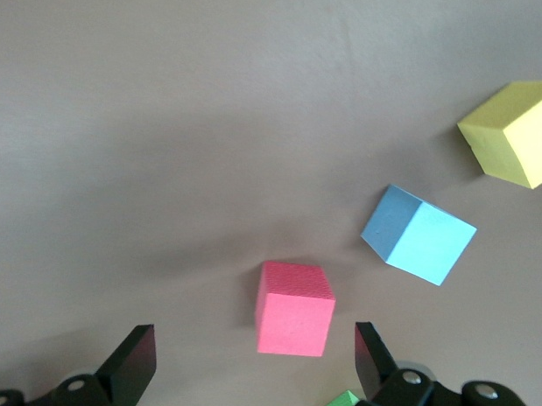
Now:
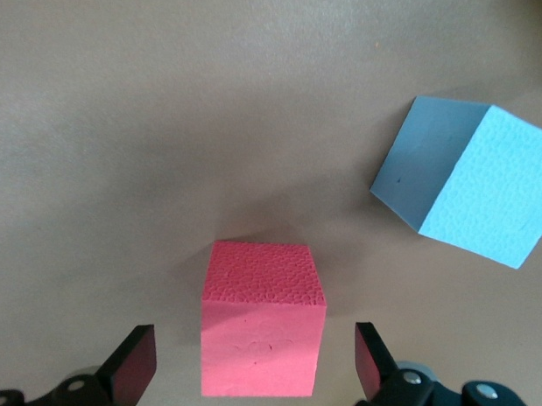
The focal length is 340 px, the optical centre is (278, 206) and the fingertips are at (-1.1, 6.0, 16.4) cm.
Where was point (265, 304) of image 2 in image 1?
[301, 298]
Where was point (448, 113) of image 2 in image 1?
[404, 199]
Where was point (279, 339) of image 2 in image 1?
[307, 319]
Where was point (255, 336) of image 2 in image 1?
[294, 316]
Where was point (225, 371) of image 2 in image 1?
[274, 337]
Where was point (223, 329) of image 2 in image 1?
[277, 310]
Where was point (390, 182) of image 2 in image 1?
[372, 232]
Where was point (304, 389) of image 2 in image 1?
[317, 352]
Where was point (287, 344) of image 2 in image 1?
[311, 322]
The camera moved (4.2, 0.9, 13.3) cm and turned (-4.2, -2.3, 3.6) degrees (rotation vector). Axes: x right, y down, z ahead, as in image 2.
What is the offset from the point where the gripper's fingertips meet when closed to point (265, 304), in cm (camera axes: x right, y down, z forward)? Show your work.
In image 1: (301, 298)
Lens distortion: small
Without the rotation = (301, 298) rotated by (4.2, 2.3, -3.6) degrees = (319, 270)
Disparity in x = 319 - 265 = 54 px
Pixels from centre = 319 - 278 = 41 px
Depth = (focal length * move right - pixels from centre * move ahead) / disparity = (340 * 4.2 - 41 * 13.3) / 54 = (1428 - 545.3) / 54 = 882.7 / 54 = 16.3 cm
Right of the camera = (x - centre x) * depth / focal length = (265 - 278) * 16.3 / 340 = -0.6 cm
Down from the camera = (y - centre y) * depth / focal length = (304 - 206) * 16.3 / 340 = 4.7 cm
Offset = (right, down, depth) - fingertips = (-0.6, 4.7, 16.3) - (-1.1, 6.0, 16.4) = (0.5, -1.3, -0.1) cm
If I closed now, would that point be between the fingertips? maybe
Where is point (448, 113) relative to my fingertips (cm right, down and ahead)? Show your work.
In image 1: (404, 199)
Lens distortion: small
Without the rotation = (404, 199) rotated by (4.2, 2.3, -3.6) degrees = (419, 165)
Disparity in y = 165 - 113 = 52 px
Pixels from centre = 165 - 206 = -41 px
Depth = (focal length * move down - pixels from centre * move ahead) / disparity = (340 * 0.9 - (-41) * 13.3) / 52 = (306 - (-545.3)) / 52 = 851.3 / 52 = 16.4 cm
Right of the camera = (x - centre x) * depth / focal length = (448 - 278) * 16.4 / 340 = 8.2 cm
Down from the camera = (y - centre y) * depth / focal length = (113 - 206) * 16.4 / 340 = -4.5 cm
Offset = (right, down, depth) - fingertips = (8.2, -4.5, 16.4) - (-1.1, 6.0, 16.4) = (9.3, -10.5, 0.0) cm
If I closed now, would that point be between the fingertips? no
